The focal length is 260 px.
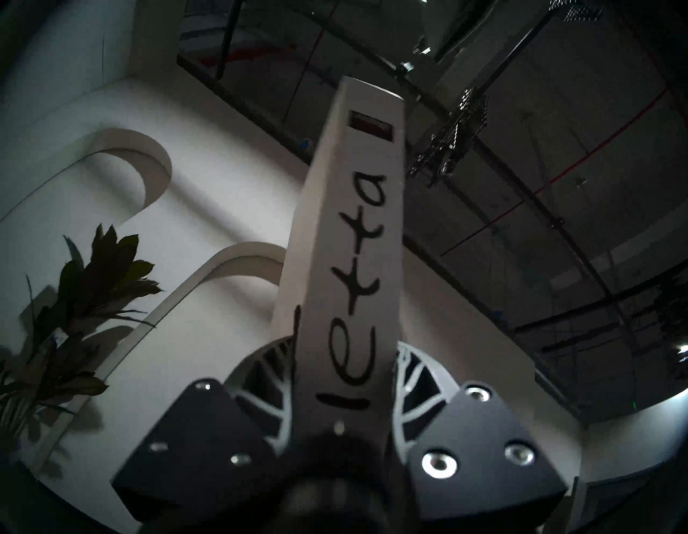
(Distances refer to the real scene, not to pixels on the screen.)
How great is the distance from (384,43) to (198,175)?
104.47 inches

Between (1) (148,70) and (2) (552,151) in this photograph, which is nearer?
(1) (148,70)

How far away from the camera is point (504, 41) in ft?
7.371

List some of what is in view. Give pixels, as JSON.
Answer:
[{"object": "white Arietta book", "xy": [357, 223]}]

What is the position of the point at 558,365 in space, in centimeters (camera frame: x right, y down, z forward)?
(328.3, 145.4, 344.0)

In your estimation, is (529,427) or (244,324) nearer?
(244,324)

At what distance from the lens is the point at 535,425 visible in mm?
2339

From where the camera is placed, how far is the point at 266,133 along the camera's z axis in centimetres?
214.6

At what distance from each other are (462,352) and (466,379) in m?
0.215

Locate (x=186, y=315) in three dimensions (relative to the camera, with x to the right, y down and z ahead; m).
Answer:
(-0.881, 0.267, 1.434)

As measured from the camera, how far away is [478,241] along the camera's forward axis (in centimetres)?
394.6

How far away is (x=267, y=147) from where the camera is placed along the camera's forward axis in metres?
2.082

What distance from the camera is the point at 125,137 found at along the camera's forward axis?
5.184ft

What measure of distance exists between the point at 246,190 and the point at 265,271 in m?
0.583

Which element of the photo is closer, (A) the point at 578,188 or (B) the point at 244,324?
(B) the point at 244,324

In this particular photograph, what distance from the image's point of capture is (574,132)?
2499mm

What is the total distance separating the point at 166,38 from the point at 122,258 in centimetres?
206.1

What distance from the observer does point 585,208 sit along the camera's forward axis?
298.2 centimetres
